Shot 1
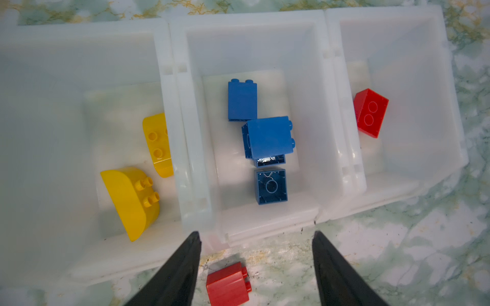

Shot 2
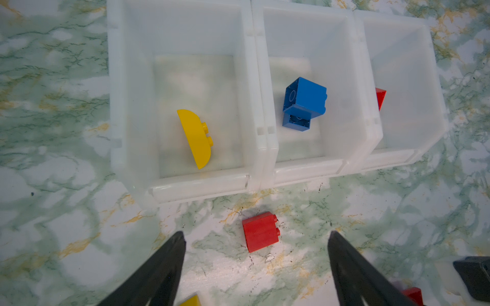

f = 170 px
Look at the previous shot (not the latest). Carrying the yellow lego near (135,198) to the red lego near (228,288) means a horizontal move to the right in the frame.
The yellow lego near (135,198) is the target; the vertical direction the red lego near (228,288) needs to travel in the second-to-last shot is up.
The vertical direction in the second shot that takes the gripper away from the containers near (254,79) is down.
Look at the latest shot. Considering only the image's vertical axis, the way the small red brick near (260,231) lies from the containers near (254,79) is down.
